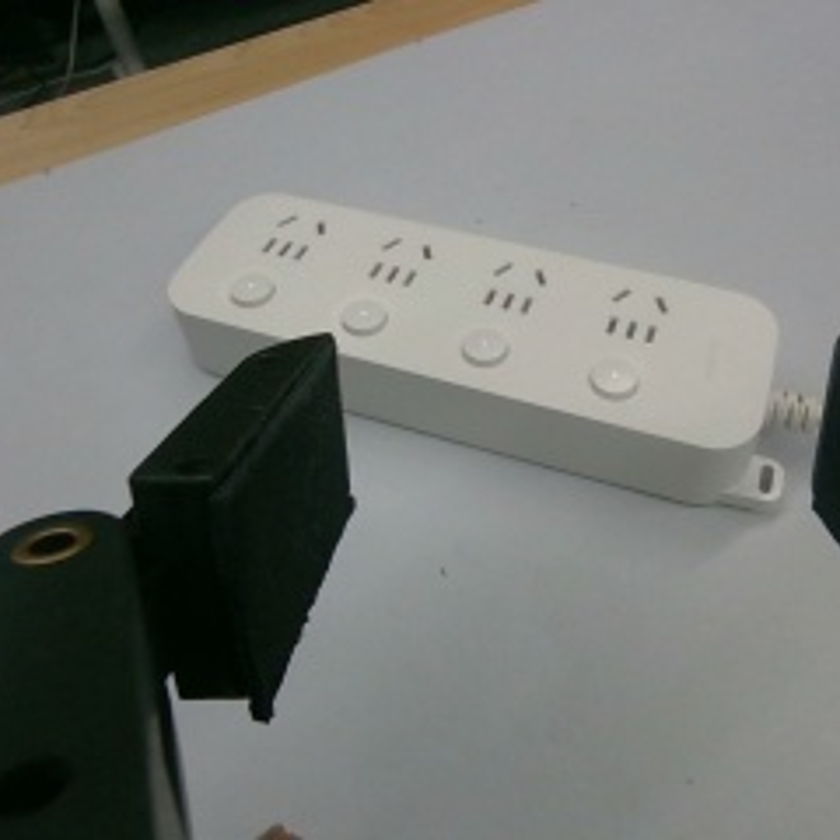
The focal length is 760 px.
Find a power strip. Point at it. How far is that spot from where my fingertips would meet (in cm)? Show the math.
Where the fingertips would meet: pixel (596, 433), depth: about 11.2 cm
Power strip: pixel (586, 365), depth: about 23.8 cm
Forward = object depth - fingertip depth = 23.8 - 11.2 = 12.6 cm
Right of the fingertips: about 0.8 cm
Down from the fingertips: about -1.9 cm
Distance = sqrt(forward^2 + right^2 + down^2) = sqrt(12.6^2 + 0.8^2 + (-1.9)^2) = 12.8 cm
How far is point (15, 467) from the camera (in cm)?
25.5
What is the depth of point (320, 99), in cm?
39.0
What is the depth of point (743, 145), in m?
0.360
